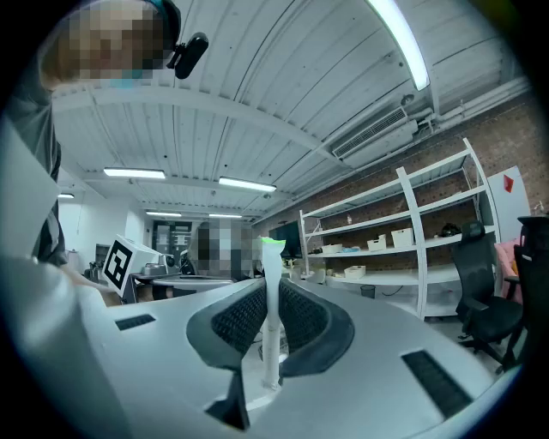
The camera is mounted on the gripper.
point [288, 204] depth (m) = 4.08
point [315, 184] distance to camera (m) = 3.41
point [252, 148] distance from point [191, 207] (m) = 3.46
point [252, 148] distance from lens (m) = 2.00
